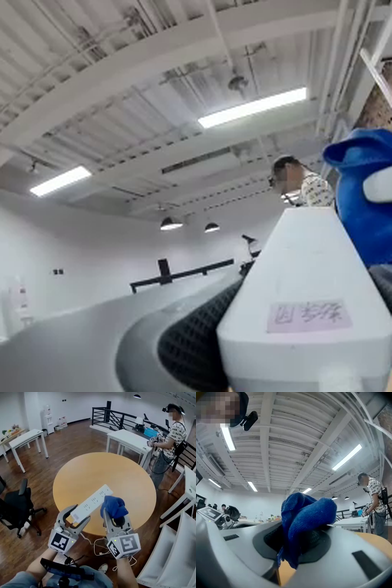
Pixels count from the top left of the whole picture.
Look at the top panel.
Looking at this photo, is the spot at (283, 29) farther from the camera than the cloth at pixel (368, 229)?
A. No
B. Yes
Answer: B. Yes
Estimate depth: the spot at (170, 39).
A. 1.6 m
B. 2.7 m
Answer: A. 1.6 m
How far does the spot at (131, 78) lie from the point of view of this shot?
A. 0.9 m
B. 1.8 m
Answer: B. 1.8 m
